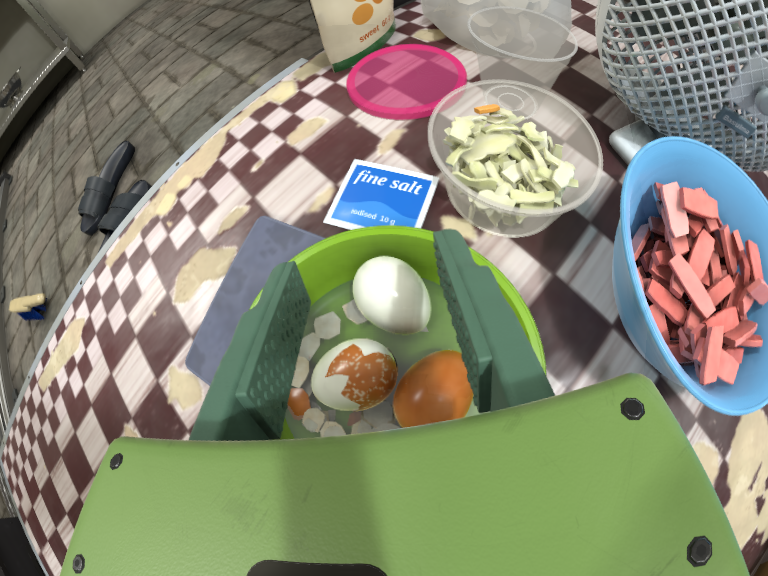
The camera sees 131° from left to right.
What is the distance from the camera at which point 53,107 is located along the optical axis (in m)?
0.965

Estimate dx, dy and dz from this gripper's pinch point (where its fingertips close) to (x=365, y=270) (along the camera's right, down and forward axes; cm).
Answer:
(-0.4, 0.2, 5.5)

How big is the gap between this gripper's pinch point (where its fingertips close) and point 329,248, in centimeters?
7.8

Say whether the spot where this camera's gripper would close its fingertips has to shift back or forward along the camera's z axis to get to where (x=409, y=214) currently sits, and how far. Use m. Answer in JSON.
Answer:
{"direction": "forward", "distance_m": 0.111}

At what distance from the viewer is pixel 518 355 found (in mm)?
69

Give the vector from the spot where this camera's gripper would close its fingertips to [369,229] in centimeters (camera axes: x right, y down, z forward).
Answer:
(-0.3, -2.5, 7.0)

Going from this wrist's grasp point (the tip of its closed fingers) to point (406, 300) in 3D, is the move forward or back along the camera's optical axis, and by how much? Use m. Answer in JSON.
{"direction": "forward", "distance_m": 0.047}

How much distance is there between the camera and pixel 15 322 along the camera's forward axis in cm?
53.5

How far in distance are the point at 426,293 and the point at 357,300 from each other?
0.138ft

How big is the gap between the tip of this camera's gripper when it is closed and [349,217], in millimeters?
128

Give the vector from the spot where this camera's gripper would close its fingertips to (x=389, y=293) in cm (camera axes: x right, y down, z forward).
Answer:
(1.0, 1.6, 4.6)

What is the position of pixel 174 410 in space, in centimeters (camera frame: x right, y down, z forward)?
(-18.3, 10.7, 24.2)

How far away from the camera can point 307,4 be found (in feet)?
2.213

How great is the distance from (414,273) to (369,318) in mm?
39

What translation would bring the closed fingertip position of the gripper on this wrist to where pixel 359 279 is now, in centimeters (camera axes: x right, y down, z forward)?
(-0.8, 0.8, 5.5)

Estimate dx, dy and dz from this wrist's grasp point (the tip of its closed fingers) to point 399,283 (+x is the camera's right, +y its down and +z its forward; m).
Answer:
(0.016, 0.010, 0.047)

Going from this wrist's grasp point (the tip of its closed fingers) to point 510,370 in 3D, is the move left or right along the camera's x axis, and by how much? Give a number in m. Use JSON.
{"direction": "right", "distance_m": 0.033}

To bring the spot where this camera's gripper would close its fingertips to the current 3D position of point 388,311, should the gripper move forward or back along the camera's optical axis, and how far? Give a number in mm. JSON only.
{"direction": "forward", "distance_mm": 47}

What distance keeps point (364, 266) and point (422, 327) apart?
5.1 centimetres

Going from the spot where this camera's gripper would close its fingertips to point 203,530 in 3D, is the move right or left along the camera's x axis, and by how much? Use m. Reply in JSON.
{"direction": "left", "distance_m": 0.020}
